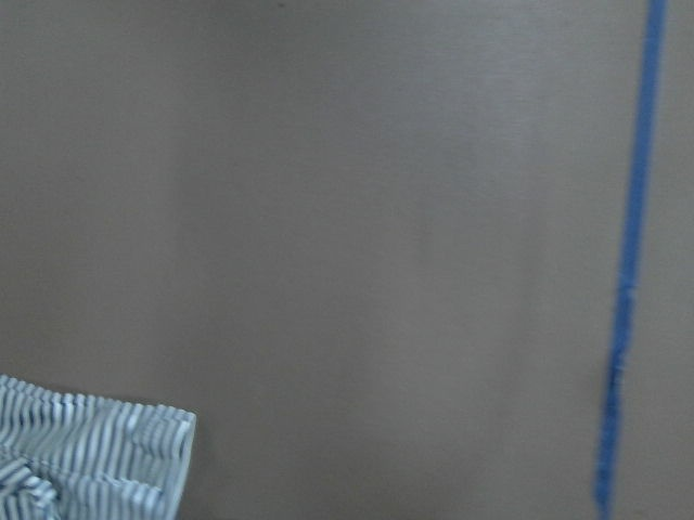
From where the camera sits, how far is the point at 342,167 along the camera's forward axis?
0.29 metres

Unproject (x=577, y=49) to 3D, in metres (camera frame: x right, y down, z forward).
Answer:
(0.132, -0.121, 0.289)

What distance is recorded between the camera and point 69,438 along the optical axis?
0.28 m

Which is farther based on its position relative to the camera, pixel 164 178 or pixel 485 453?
pixel 164 178

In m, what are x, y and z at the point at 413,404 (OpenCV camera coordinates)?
(0.037, 0.082, 0.281)

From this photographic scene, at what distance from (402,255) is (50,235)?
0.694 ft

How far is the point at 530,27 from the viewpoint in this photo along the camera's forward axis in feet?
0.96

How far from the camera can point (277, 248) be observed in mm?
293

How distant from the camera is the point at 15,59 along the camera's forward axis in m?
0.31

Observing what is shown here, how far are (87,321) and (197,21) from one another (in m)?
0.19

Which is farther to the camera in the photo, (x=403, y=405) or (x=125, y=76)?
(x=125, y=76)

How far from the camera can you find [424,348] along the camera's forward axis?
0.927 feet

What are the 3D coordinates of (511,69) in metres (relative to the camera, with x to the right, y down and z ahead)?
(0.095, -0.110, 0.291)

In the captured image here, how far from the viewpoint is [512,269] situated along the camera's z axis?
0.28 m

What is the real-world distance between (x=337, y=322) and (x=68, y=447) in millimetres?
168

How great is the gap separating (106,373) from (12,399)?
5.6 cm

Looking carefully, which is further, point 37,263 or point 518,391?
point 37,263

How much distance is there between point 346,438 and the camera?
0.924ft

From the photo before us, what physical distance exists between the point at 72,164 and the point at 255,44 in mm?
133

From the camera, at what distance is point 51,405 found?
0.29 meters

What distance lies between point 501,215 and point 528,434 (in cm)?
12.3
